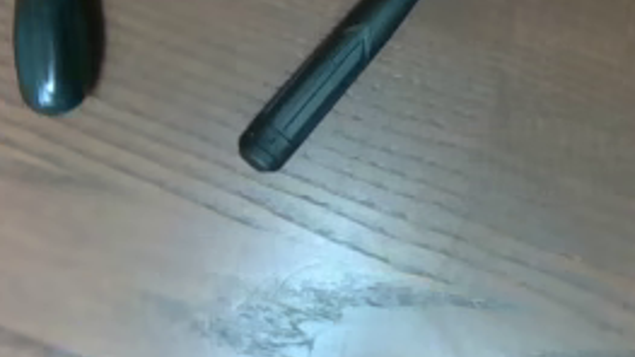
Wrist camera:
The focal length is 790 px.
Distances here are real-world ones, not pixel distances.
<question>What is the Euclidean distance between the point at (x=242, y=174) and the point at (x=356, y=189)?</question>
<answer>approx 3.9 centimeters</answer>
<question>Need the closer of the point at (x=551, y=34) and the point at (x=30, y=276) to the camera.</question>
<answer>It looks like the point at (x=551, y=34) is nearer.</answer>
<question>what is distance between the point at (x=305, y=285) and the point at (x=30, y=276)</question>
<answer>9.8 centimeters or so.</answer>
<question>Distance of the point at (x=242, y=174) from the lens?</question>
<answer>The depth is 28.2 centimeters.</answer>
